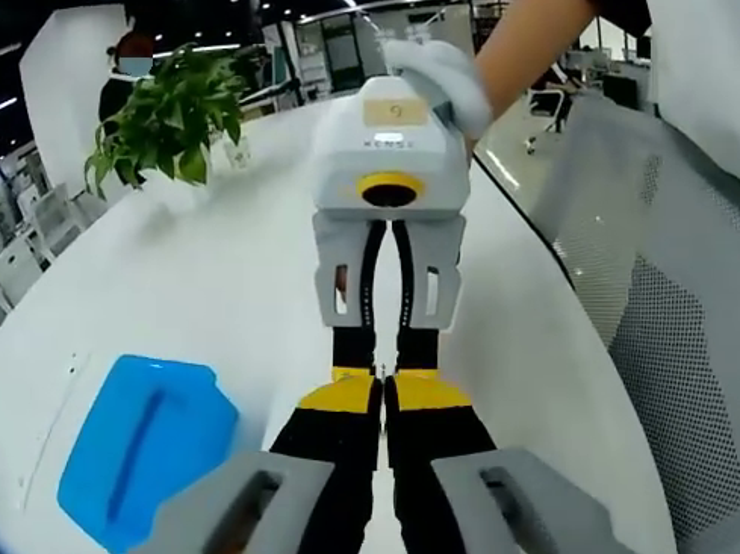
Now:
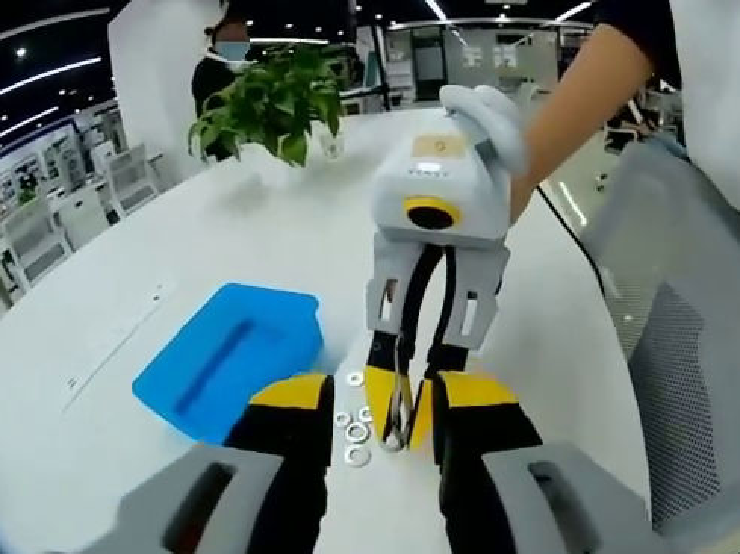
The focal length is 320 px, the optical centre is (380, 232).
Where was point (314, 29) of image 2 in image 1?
[224, 34]
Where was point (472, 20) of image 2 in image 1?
[383, 3]
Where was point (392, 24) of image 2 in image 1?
[302, 18]
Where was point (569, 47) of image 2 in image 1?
[483, 18]
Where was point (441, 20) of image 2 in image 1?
[350, 7]
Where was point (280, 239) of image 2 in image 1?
[186, 276]
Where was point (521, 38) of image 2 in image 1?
[433, 15]
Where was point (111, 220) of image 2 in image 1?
[43, 269]
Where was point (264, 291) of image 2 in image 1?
[158, 360]
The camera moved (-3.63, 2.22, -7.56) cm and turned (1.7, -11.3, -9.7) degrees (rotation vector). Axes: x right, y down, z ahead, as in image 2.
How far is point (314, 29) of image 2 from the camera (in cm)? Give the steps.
In image 1: (224, 34)
Lens distortion: too large to triangulate
Depth ≈ 452.7 cm
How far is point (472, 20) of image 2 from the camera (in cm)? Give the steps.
In image 1: (383, 3)
Lens distortion: too large to triangulate
Depth ≈ 458.0 cm
